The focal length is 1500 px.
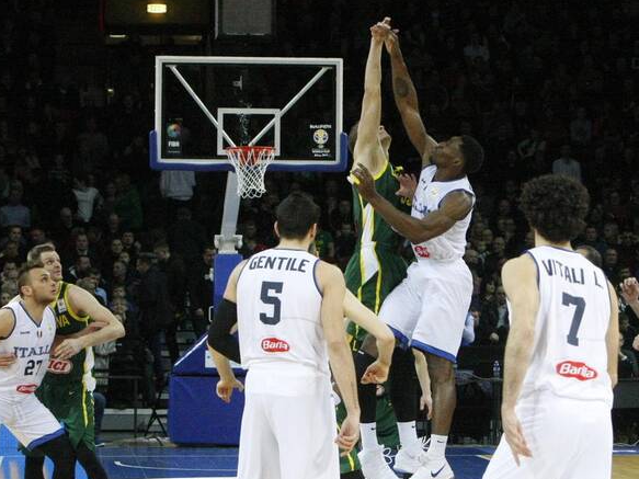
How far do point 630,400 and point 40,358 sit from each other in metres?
9.91

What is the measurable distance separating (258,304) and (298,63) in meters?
8.26

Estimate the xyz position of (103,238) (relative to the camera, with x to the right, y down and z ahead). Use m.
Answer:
(-2.99, -0.01, 20.87)

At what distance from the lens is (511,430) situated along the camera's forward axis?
224 inches

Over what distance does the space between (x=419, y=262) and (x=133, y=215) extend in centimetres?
1229

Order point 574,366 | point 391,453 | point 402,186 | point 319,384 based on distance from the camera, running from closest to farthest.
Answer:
point 574,366 → point 319,384 → point 402,186 → point 391,453

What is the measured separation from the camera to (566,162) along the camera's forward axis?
2253 centimetres

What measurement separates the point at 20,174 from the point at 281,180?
12.3 ft

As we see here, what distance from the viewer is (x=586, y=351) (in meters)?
5.83

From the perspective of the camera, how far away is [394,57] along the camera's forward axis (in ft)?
29.0

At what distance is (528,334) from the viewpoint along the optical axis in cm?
571

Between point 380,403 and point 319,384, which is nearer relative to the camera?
point 319,384

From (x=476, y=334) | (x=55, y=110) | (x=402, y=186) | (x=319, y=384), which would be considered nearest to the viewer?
(x=319, y=384)

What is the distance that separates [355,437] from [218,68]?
9.09 meters

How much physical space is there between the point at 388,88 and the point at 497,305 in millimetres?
7716

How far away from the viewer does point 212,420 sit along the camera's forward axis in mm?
16678

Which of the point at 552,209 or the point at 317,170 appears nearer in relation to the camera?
the point at 552,209

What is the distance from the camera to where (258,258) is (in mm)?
7166

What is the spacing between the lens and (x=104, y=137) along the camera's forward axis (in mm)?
22761

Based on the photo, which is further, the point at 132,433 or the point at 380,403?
the point at 132,433

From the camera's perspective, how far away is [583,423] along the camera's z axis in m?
5.76

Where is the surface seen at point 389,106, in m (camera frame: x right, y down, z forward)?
(1.17, -2.21, 25.01)

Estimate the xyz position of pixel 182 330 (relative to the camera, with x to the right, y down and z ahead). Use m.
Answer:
(-1.78, 1.19, 19.58)
